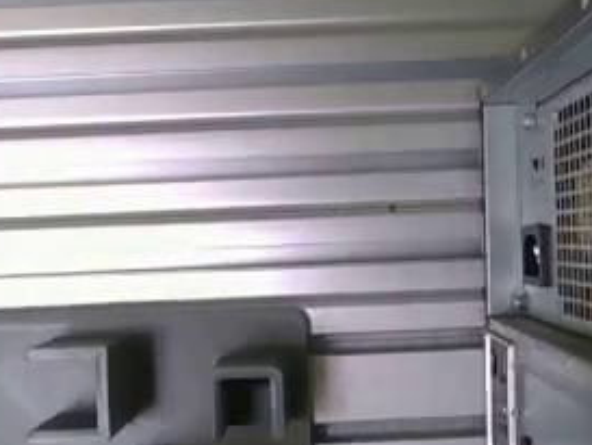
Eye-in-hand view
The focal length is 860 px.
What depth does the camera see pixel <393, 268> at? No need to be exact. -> 38 cm.
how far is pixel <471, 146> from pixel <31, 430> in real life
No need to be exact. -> approx 23 cm
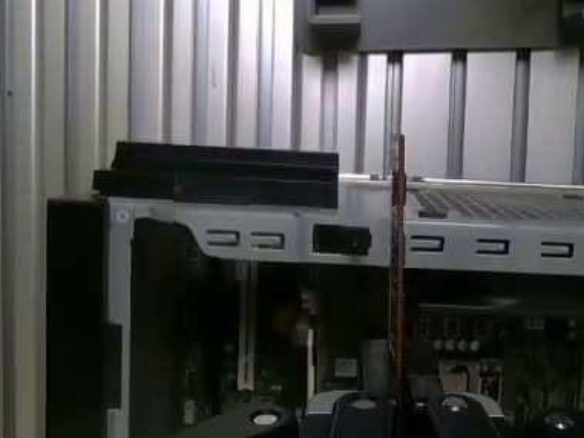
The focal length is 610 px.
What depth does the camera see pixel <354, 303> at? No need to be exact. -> 37 cm.
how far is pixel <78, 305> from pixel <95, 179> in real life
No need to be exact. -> approx 4 cm
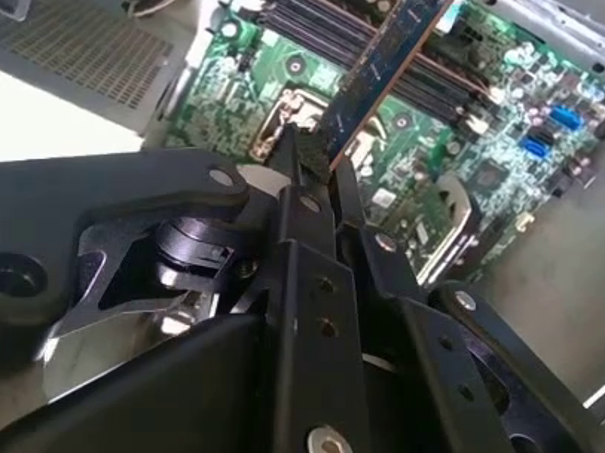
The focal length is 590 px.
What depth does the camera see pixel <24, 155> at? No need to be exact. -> 21 cm.
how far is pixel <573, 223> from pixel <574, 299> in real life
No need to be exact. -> approx 5 cm
